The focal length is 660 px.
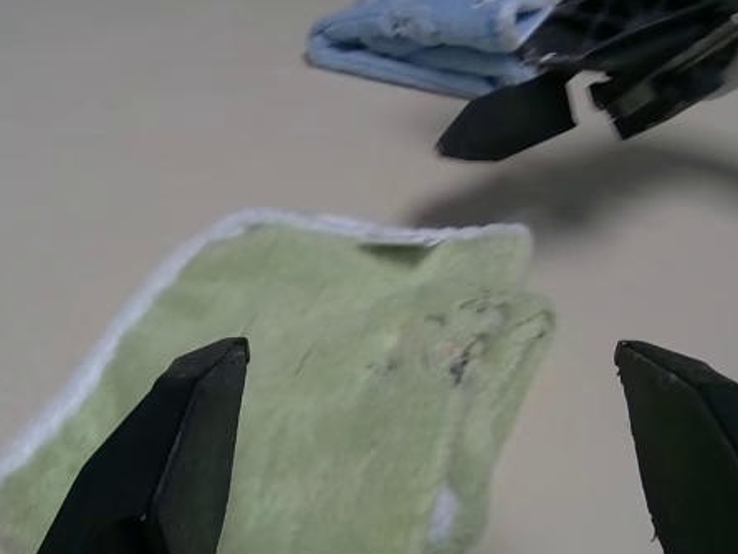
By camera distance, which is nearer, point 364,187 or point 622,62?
point 622,62

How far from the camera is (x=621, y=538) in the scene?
19.4cm

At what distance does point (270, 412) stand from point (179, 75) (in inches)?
13.22

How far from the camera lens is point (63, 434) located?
0.201 metres

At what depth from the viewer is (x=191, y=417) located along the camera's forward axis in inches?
3.69

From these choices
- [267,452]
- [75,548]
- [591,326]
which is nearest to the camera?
[75,548]

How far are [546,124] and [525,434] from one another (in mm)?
133

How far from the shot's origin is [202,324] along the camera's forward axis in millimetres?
216

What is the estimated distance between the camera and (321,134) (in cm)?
39.5

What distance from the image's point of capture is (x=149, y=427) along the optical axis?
0.296 feet

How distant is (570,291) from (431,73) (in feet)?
0.729

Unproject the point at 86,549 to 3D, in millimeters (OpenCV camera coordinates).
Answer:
(-31, 30, 71)

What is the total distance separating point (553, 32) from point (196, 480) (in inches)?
8.43

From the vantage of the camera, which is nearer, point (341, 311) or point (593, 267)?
point (341, 311)

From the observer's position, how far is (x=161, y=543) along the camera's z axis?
7.8 cm

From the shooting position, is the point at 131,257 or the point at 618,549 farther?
the point at 131,257

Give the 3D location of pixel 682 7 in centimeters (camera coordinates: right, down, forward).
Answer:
(11.7, -10.0, 24.3)

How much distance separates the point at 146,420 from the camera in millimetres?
92

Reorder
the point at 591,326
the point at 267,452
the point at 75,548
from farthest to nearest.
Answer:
the point at 591,326, the point at 267,452, the point at 75,548

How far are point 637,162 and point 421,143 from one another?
13.1 cm

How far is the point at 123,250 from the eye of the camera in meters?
0.293

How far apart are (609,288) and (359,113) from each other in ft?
0.671

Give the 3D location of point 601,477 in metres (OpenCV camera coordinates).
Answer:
(0.076, 0.066, 0.212)
